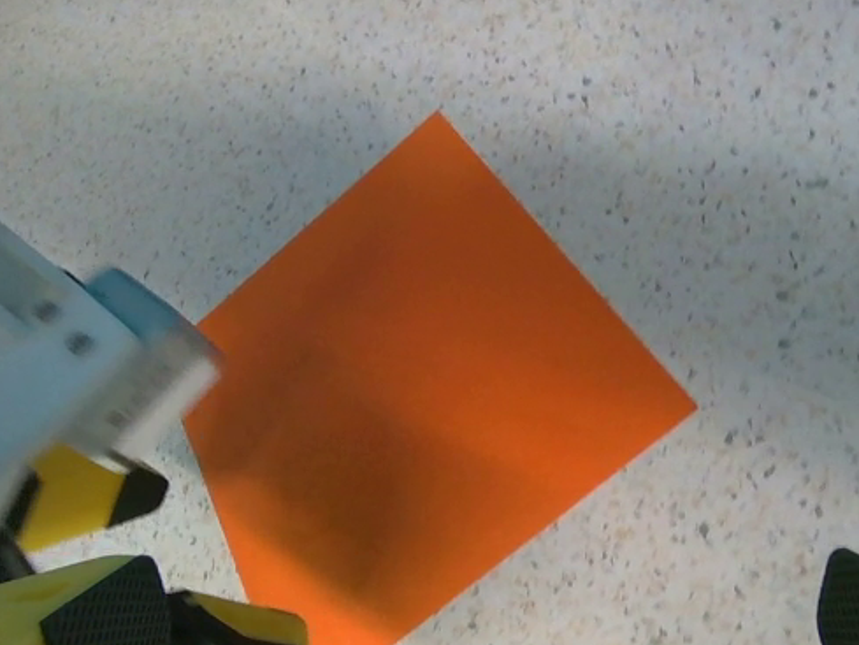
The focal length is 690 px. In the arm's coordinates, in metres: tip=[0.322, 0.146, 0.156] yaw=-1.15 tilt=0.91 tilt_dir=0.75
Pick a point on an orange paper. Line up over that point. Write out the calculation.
Orange paper: pixel (431, 398)
Spot straight below the gripper: (672, 603)
Error right in the image ≈ -0.088 m
Error up in the image ≈ 0.080 m
Image right, in the arm's axes = (cos(yaw), sin(yaw)) = (cos(-1.15), sin(-1.15)) = (0.408, -0.913)
Image up, in the arm's axes = (-sin(yaw), cos(yaw)) = (0.913, 0.408)
Move = error right × image right + error up × image up = -0.088 × (0.408, -0.913) + 0.080 × (0.913, 0.408) = (0.037, 0.113) m
Goal = tip + move = (0.322, 0.146) + (0.037, 0.113) = (0.359, 0.259) m
Distance to move = √(0.037² + 0.113²) = 0.119 m
Lined up before moving (within 0.02 m)? 0.119 ≥ 0.02, so no
